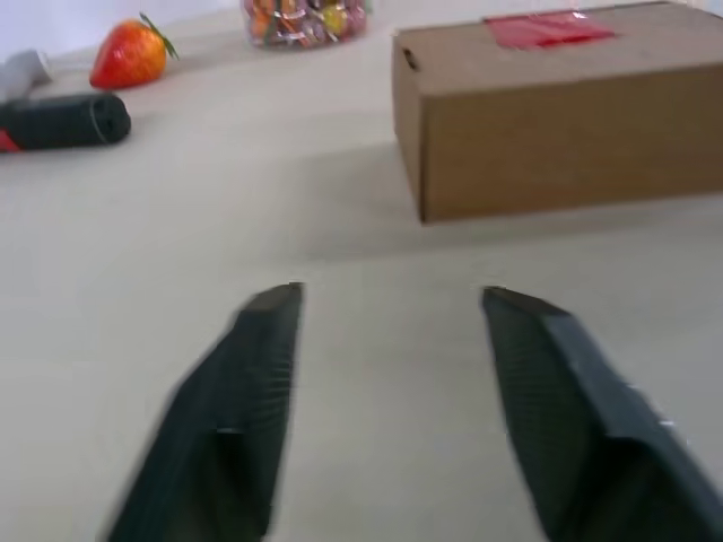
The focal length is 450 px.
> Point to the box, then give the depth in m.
565,125, 0.183 metres
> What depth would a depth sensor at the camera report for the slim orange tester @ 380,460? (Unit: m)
not visible
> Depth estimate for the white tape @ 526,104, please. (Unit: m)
not visible
